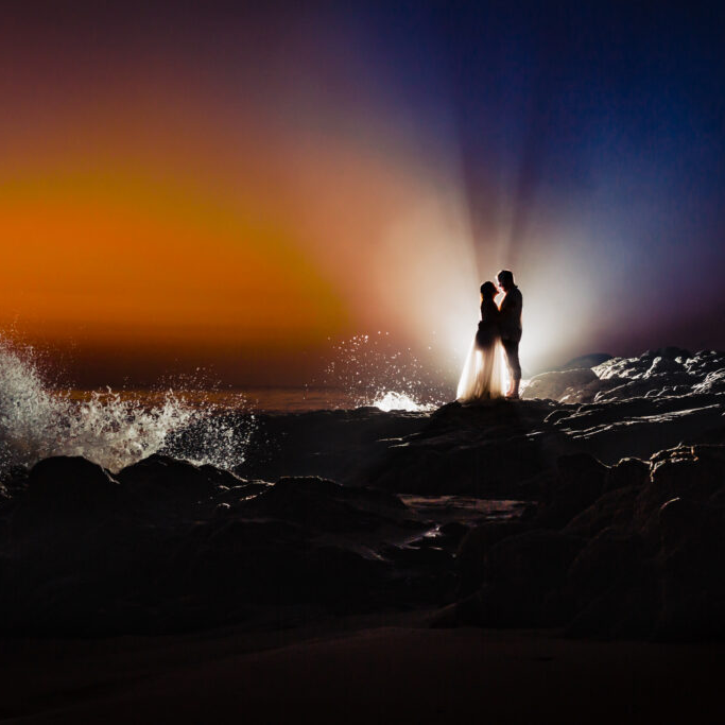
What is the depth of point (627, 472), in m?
6.344
